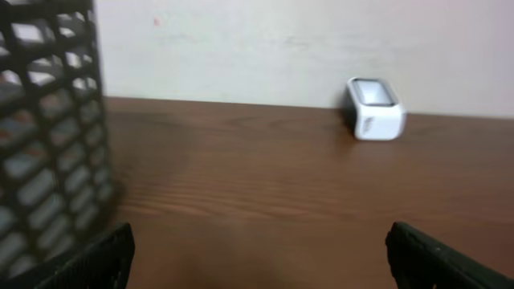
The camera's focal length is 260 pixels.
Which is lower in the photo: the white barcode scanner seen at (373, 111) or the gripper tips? the gripper tips
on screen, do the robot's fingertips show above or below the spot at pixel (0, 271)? above
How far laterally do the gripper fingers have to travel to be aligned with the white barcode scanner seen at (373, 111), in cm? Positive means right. 21.0
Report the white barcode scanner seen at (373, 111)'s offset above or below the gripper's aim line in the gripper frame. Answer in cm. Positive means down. 8.4
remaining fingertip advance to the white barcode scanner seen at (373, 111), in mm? 386
